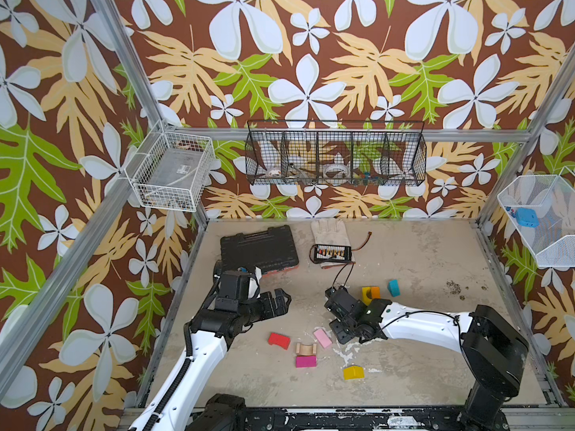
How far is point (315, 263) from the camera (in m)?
1.074
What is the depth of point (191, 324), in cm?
54.8
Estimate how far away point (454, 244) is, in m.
1.161
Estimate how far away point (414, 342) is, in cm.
90.0
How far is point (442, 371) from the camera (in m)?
0.849
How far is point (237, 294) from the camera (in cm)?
62.1
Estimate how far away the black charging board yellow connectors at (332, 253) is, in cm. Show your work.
Real size ~ 14.7 cm
Edge pixels: (313, 253), (352, 253)
Size in the image = 352 - 313 = 39 px
Focal length ~ 290 px
Distance = focal length * real size / size in the image = 290 * 14.7 / 39 = 109.3 cm
